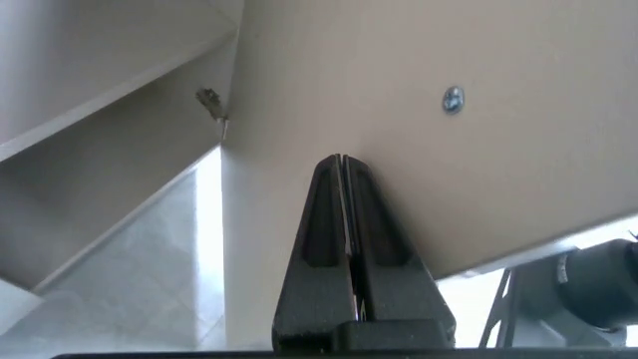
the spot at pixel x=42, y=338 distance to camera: 0.518 meters
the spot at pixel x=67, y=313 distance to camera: 0.541 meters
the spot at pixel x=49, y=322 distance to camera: 0.527 meters
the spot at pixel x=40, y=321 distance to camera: 0.523 meters
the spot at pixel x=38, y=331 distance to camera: 0.518 meters
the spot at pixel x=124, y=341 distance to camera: 0.563 meters
